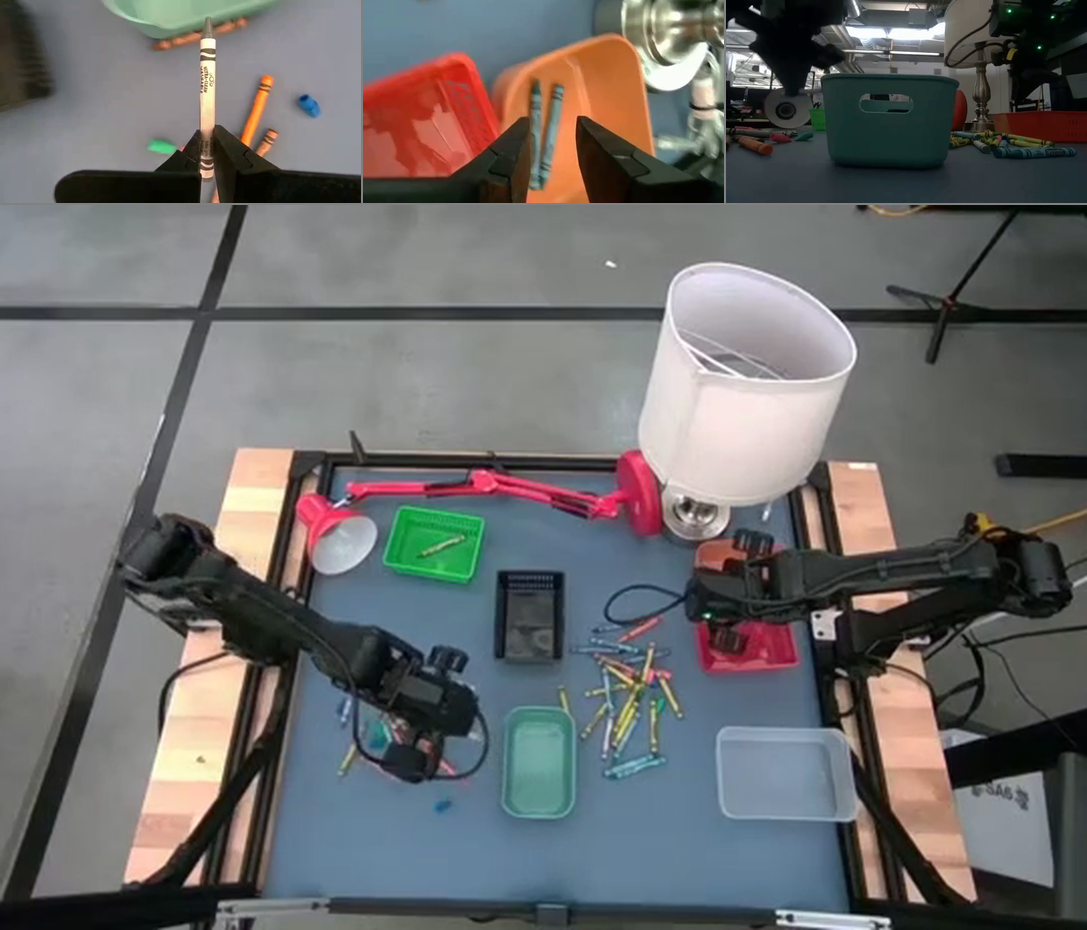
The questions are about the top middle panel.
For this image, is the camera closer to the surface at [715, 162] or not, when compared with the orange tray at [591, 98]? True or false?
false
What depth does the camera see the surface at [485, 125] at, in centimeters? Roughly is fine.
Around 13 centimeters.
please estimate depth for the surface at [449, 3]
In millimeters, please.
Depth: 157 millimeters.
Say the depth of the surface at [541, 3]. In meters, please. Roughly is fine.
It's 0.19 meters away.
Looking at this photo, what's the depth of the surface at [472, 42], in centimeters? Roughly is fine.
Roughly 17 centimeters from the viewpoint.
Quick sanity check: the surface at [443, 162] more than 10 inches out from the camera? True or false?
false
